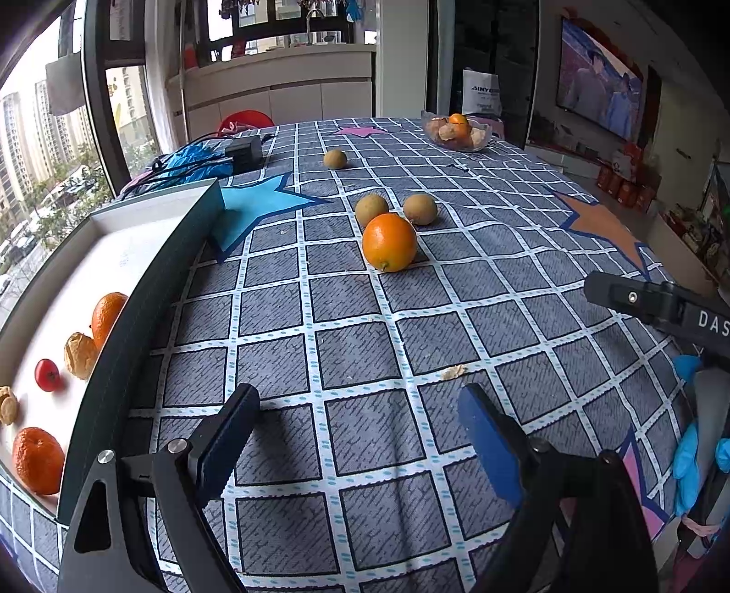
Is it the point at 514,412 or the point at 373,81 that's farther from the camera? point at 373,81
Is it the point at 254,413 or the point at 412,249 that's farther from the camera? point at 412,249
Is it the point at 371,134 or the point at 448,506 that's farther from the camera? point at 371,134
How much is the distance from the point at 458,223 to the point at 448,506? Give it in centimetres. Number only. 20.4
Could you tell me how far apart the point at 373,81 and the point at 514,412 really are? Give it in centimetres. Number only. 171.4
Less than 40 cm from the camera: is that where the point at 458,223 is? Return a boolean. true
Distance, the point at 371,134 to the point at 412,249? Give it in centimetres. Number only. 40.2
